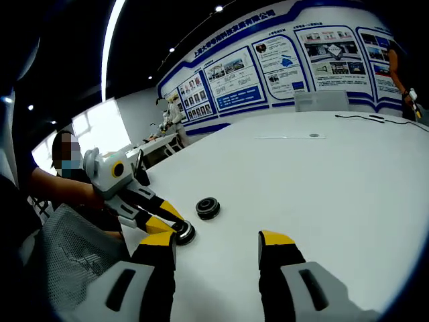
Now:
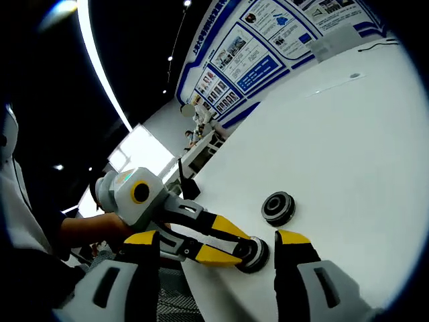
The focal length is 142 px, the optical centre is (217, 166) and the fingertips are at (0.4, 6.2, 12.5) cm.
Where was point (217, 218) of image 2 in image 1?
[164, 202]
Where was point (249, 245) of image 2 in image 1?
[182, 224]
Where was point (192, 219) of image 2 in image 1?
[146, 199]
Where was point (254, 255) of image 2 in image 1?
[184, 231]
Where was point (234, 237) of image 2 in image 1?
[173, 217]
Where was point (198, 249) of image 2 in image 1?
[148, 218]
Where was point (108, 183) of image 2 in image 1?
[95, 154]
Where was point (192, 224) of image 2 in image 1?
[146, 202]
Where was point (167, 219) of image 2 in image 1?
[128, 195]
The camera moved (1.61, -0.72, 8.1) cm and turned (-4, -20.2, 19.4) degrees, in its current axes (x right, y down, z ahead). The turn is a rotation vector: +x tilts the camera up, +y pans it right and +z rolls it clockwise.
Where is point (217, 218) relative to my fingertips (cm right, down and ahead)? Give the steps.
Same point in image 1: (164, 202)
Lens distortion: too large to triangulate
Depth by eye: about 16.0 cm
Right of the camera: about 0.0 cm
Down from the camera: about 6.1 cm
From the fingertips = (right, down, depth) - fingertips = (0.0, 6.1, 16.0) - (0.4, 6.2, 12.5) = (-0.4, -0.1, 3.5) cm
Between the fingers? no
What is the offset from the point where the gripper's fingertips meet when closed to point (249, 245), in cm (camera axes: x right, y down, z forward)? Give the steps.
Same point in image 1: (182, 224)
Lens distortion: too large to triangulate
Depth by eye: about 13.6 cm
Right of the camera: about 3.5 cm
Down from the camera: about 8.6 cm
From the fingertips = (right, down, depth) - fingertips = (3.5, 8.6, 13.6) - (0.4, 6.2, 12.5) = (3.1, 2.4, 1.1) cm
Between the fingers? no
